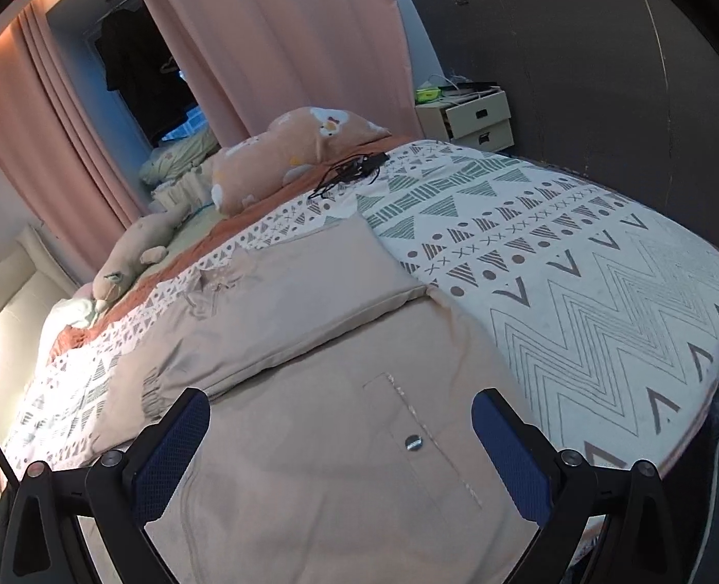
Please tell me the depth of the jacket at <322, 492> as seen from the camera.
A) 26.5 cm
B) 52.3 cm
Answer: A
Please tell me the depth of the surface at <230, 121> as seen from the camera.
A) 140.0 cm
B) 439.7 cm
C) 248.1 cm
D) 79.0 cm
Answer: A
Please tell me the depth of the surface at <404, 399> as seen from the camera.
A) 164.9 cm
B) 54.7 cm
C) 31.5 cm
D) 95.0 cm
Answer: C
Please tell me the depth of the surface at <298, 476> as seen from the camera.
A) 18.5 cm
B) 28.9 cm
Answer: B
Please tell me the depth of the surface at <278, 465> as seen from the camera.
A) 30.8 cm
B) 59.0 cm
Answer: A
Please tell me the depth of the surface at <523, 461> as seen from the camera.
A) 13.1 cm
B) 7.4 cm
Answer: B
